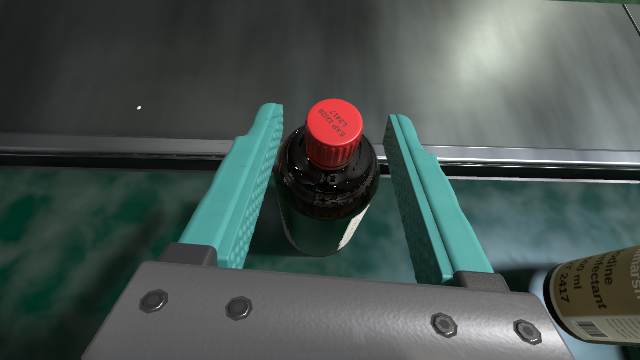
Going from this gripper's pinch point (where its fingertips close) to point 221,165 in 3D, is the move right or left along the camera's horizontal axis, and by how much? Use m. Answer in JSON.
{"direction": "left", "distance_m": 0.042}

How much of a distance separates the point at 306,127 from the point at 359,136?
0.091 ft

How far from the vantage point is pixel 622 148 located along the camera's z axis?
37.0cm

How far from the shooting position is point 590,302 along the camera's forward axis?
0.25 meters

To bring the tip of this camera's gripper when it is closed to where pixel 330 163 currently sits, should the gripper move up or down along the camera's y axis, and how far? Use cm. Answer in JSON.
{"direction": "down", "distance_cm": 2.0}

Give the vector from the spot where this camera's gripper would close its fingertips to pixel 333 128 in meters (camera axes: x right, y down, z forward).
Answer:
(-0.001, 0.003, -0.004)

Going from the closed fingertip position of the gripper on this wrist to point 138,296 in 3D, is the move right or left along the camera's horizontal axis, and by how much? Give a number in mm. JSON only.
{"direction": "left", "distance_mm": 40}

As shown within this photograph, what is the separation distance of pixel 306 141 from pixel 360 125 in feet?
0.10

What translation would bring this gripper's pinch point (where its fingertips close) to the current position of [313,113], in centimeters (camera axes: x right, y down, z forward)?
(-1.1, -0.5, -0.1)

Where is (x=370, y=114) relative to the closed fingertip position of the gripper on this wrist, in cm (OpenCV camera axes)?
(5.2, -4.7, 20.7)

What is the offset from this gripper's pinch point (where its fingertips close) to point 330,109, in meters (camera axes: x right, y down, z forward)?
(-0.002, -0.008, 0.001)

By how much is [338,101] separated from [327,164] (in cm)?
3.4

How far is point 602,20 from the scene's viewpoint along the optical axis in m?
0.46

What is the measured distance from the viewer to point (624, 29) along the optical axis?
17.94 inches

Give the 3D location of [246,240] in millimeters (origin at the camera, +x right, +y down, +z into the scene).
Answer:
(-22, 18, 96)

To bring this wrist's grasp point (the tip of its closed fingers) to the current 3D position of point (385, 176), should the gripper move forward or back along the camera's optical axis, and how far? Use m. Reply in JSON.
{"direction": "forward", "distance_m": 0.187}

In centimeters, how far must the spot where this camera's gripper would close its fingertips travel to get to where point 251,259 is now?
18.9

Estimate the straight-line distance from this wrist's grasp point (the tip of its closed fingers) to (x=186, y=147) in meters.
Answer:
0.22

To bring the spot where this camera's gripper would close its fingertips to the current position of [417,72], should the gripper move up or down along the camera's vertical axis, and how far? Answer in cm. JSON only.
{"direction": "up", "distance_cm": 10.7}

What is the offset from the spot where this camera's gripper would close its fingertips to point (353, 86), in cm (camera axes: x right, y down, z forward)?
(3.3, -8.5, 22.2)
